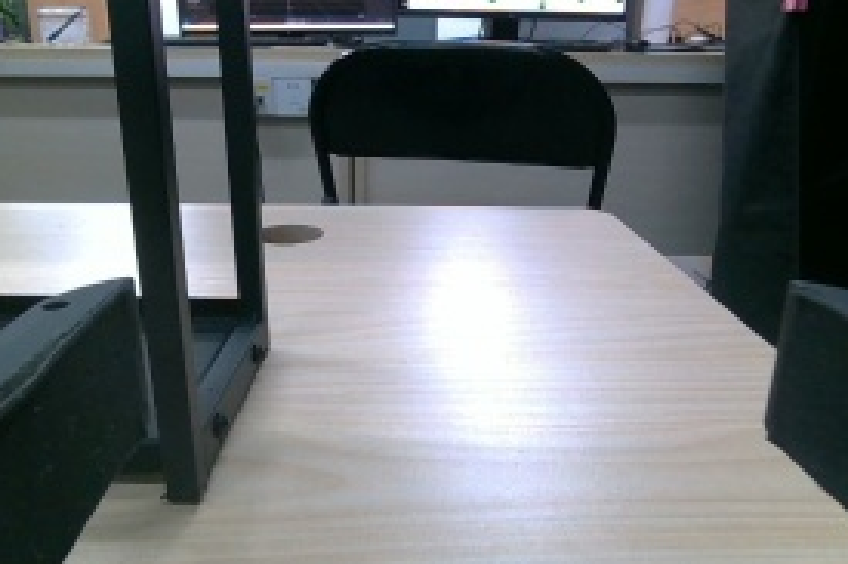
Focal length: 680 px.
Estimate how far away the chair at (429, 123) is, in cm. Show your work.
True span ~ 43.8 cm
Edge pixels: (309, 122), (614, 125)
Span in the image = sqrt((614 - 309)**2 + (125 - 122)**2) = 305 px
Distance from the camera = focal length * true span / span in the image = 680 * 43.8 / 305 = 97.7 cm
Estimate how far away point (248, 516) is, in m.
0.195
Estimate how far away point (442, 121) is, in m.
0.963
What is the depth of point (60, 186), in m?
1.612
